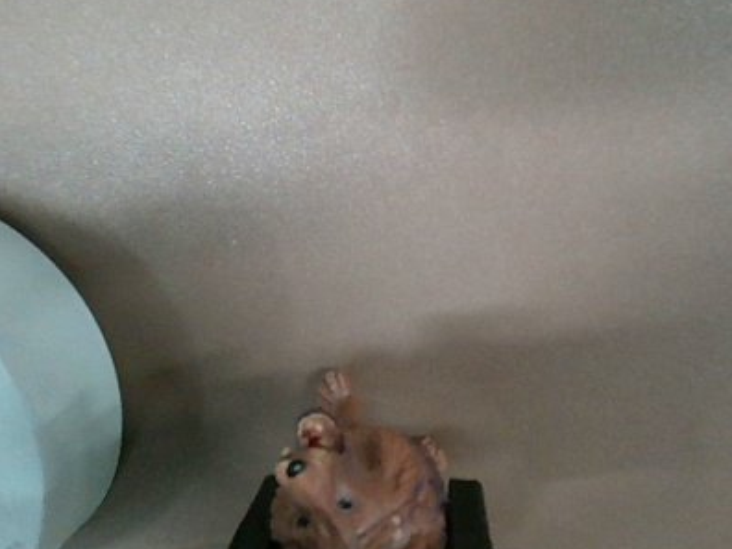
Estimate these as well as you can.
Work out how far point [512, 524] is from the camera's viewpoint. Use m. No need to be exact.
Roughly 0.19 m
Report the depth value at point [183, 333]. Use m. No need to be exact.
Roughly 0.19 m
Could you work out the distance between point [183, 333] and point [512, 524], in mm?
Roughly 102 mm
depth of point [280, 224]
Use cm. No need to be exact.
Roughly 18 cm
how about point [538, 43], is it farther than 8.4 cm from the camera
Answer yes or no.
Yes
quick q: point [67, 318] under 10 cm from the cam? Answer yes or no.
No
